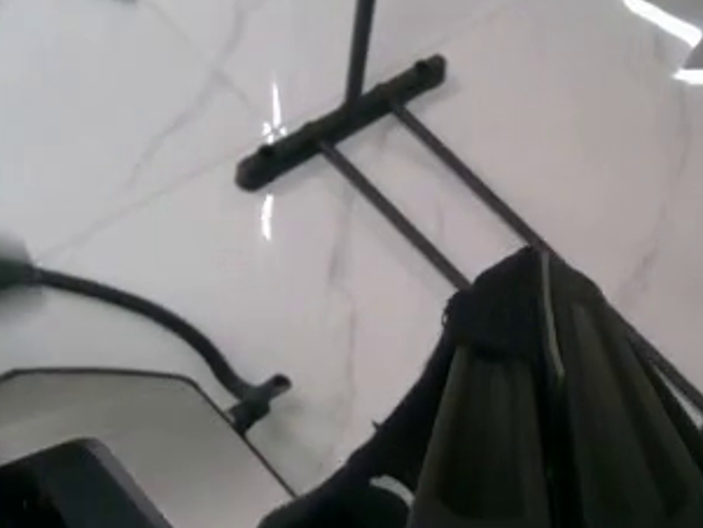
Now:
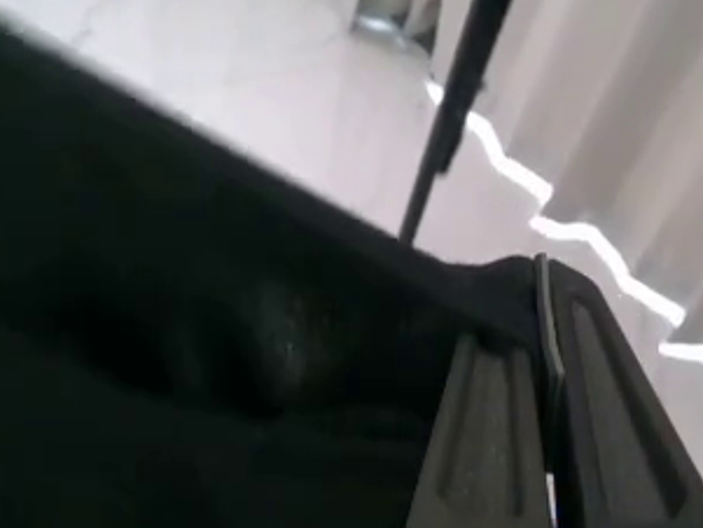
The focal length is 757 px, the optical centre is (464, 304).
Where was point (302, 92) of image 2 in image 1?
out of view
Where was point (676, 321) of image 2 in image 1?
[693, 42]
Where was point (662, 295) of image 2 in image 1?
[675, 17]
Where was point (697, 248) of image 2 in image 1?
out of view
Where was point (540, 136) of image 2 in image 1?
out of view
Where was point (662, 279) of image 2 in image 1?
out of view
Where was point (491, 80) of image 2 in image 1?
out of view
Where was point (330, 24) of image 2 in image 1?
out of view
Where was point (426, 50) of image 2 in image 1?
out of view
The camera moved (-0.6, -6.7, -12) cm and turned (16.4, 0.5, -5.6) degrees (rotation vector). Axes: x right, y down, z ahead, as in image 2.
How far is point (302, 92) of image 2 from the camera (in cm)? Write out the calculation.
In image 1: out of view, so can't triangulate
Estimated depth ≈ 180.6 cm
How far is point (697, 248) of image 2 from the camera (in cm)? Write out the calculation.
In image 1: out of view, so can't triangulate
Estimated depth ≈ 159.4 cm
